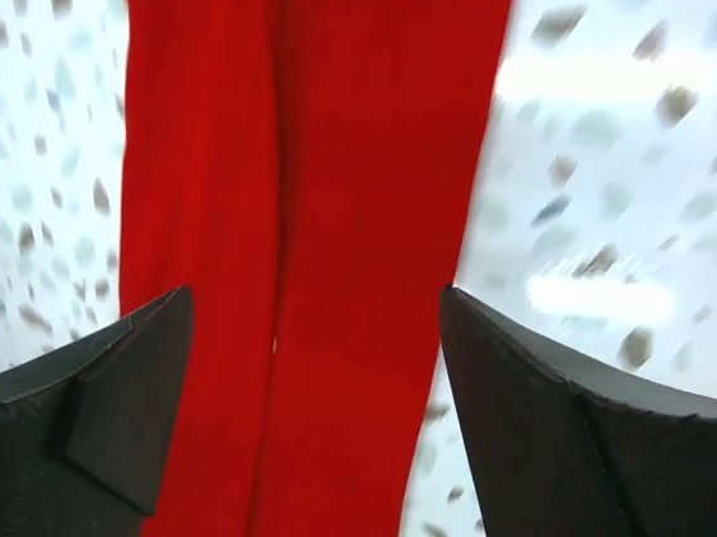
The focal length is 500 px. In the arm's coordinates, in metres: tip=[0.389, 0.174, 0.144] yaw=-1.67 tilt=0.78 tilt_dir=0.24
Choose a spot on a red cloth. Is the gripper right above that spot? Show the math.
Red cloth: at (313, 62)
Spot straight below the gripper: (387, 241)
Error right in the image ≈ -0.039 m
Error up in the image ≈ 0.090 m
Image right, in the arm's axes = (cos(yaw), sin(yaw)) = (cos(-1.67), sin(-1.67)) = (-0.099, -0.995)
Image up, in the arm's axes = (-sin(yaw), cos(yaw)) = (0.995, -0.099)
Move = error right × image right + error up × image up = -0.039 × (-0.099, -0.995) + 0.090 × (0.995, -0.099) = (0.093, 0.030) m
Target = tip + move = (0.389, 0.174) + (0.093, 0.030) = (0.482, 0.204) m
Length of the move = √(0.093² + 0.030²) = 0.098 m
Lined up (within 0.02 m)? 0.098 ≥ 0.02, so no
